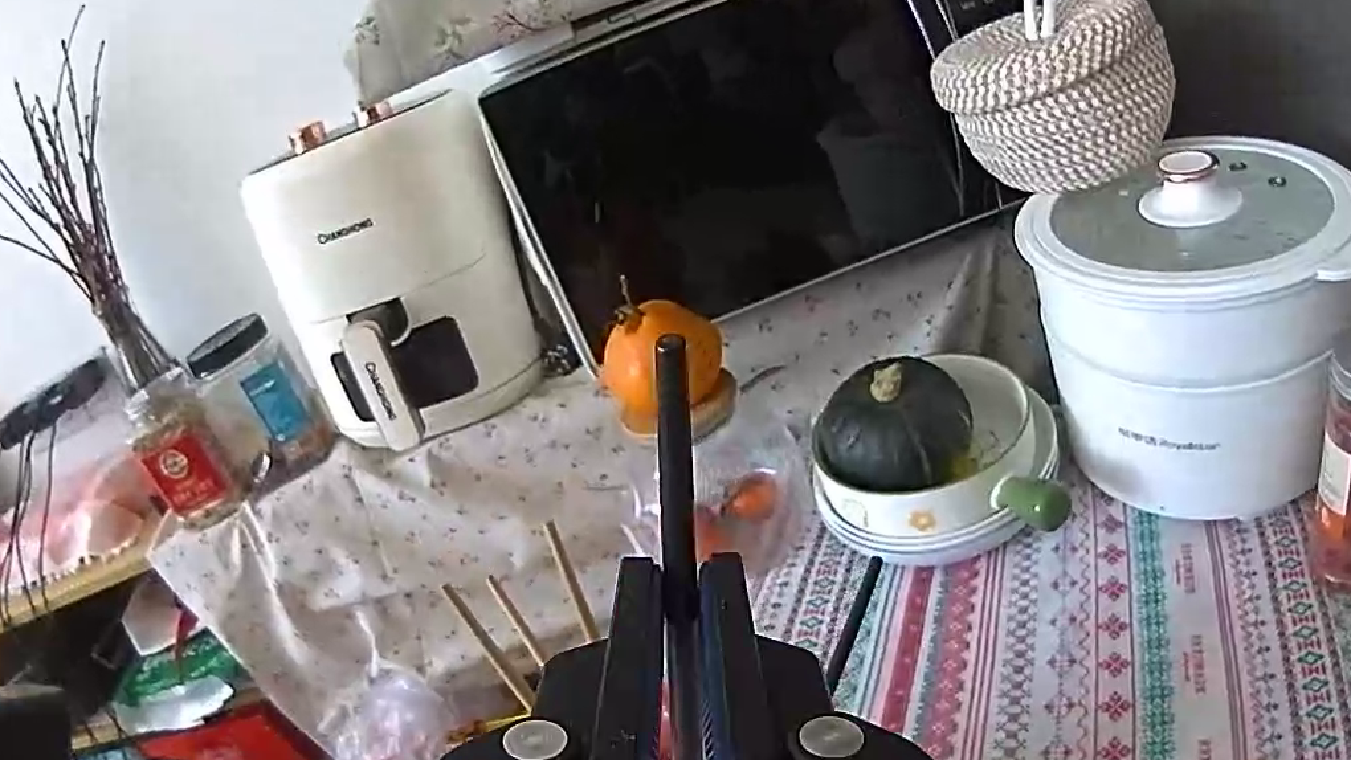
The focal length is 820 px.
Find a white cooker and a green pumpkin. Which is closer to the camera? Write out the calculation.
White cooker: pixel (1205, 280), depth ≈ 35.3 cm
Green pumpkin: pixel (896, 429), depth ≈ 49.3 cm
Depths: 35.3 < 49.3
Answer: white cooker
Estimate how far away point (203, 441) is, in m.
0.71
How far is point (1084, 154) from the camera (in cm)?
45.6
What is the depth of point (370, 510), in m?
0.73
